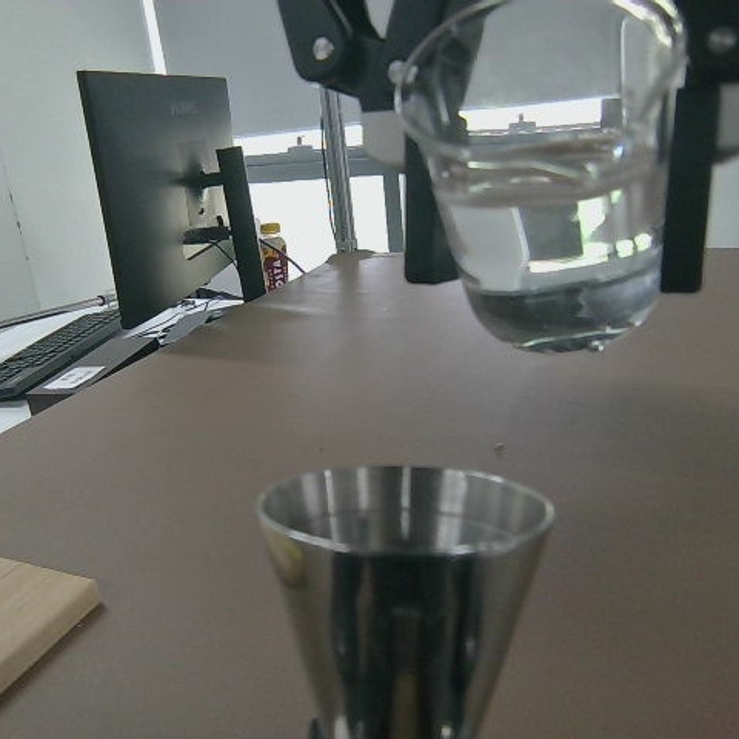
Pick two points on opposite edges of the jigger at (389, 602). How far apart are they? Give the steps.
Physical span: about 4.5 cm
Edge pixels: (287, 602), (521, 602)
Apparent span = 521 - 287 = 234 px
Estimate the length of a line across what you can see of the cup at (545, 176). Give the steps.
Physical span: about 4.4 cm
Edge pixels: (431, 176), (665, 176)
Apparent span = 665 - 431 = 234 px
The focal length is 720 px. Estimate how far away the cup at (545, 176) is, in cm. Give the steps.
Distance = focal length * physical span / apparent span = 720 * 4.4 / 234 = 13.5 cm
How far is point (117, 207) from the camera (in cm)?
89.6
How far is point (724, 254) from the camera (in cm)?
108.6
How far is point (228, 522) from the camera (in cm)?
52.1
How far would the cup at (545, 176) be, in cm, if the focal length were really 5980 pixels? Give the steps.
Distance = focal length * physical span / apparent span = 5980 * 4.4 / 234 = 112.4 cm
